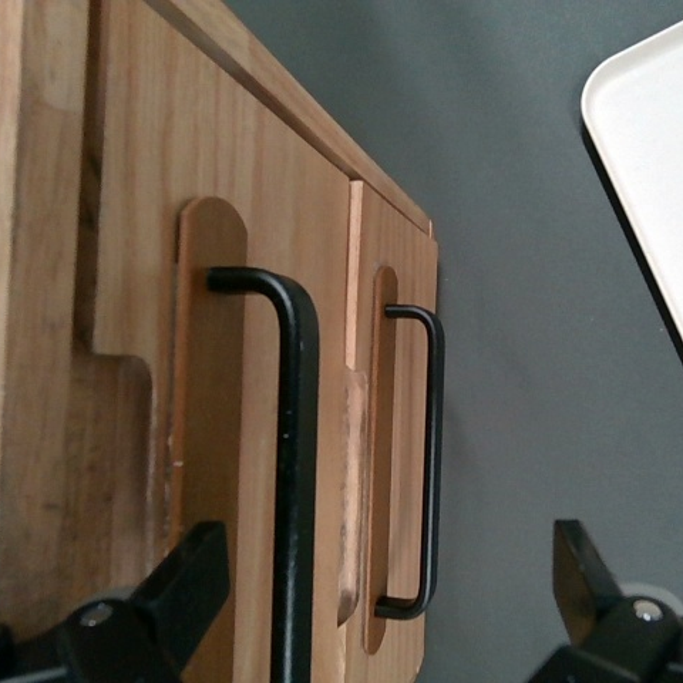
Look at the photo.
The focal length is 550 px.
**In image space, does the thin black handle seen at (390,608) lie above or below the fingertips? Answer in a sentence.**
The thin black handle seen at (390,608) appears below the fingertips in the camera image.

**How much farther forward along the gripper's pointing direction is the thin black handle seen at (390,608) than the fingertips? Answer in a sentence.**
Moving straight along its axis, the tool tip reaches the level of the thin black handle seen at (390,608) after 12.6 centimeters.

